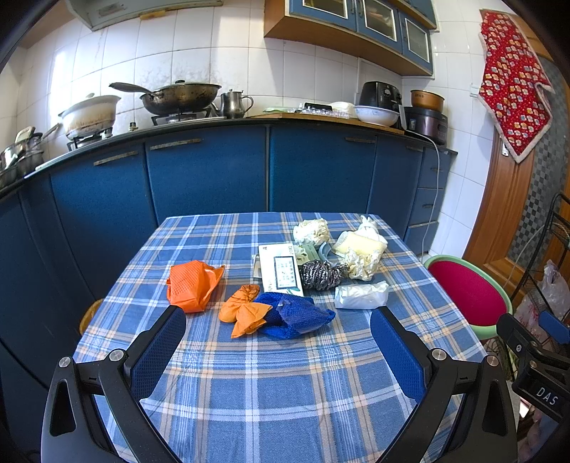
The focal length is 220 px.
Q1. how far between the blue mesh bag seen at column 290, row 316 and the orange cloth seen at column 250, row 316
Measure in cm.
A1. About 4.4 cm

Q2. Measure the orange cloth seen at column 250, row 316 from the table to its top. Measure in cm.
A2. About 3.5 cm

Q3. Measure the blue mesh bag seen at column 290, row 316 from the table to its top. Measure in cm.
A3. About 3.8 cm

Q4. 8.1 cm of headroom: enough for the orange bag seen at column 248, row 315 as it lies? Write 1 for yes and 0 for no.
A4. 1

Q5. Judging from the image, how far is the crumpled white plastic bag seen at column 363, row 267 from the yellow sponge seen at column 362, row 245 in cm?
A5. About 8.2 cm

